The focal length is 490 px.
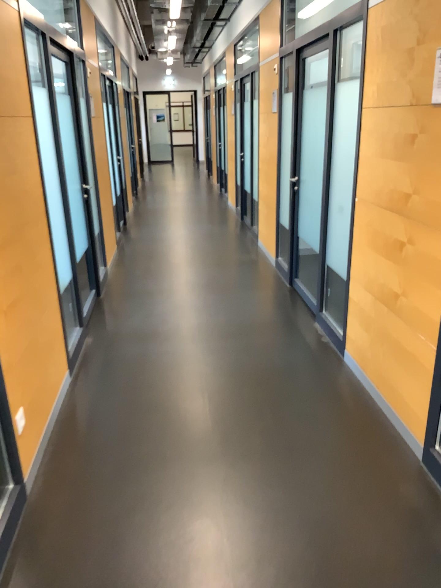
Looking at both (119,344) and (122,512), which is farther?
(119,344)

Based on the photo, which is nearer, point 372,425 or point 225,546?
point 225,546

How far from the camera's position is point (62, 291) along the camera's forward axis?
118 inches

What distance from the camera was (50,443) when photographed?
2500 millimetres

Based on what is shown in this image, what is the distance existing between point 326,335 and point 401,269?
4.11ft

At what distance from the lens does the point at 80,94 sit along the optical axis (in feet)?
13.7

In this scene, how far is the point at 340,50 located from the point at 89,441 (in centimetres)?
292

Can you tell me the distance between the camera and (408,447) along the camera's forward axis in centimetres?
237

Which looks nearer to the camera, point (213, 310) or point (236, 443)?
point (236, 443)

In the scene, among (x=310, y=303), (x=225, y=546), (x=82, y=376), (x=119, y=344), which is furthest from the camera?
(x=310, y=303)

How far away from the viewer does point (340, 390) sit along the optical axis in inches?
115

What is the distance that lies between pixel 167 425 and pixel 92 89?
339 centimetres

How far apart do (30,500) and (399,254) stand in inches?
80.4

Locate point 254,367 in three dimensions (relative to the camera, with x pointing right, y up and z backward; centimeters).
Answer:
(23, -52, -322)

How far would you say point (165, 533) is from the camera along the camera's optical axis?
1.95 m

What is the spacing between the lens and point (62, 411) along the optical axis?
9.09 feet

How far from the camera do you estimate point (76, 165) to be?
4047mm

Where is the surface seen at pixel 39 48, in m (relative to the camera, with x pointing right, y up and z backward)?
(-1.11, 1.48, -3.03)

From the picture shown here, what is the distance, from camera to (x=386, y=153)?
2484mm

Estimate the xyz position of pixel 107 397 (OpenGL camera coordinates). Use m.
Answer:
(-0.66, -0.65, -2.91)

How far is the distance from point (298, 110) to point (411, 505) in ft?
11.1

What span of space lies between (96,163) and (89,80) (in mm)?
775

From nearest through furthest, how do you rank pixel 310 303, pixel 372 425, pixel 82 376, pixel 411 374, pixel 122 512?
pixel 122 512, pixel 411 374, pixel 372 425, pixel 82 376, pixel 310 303
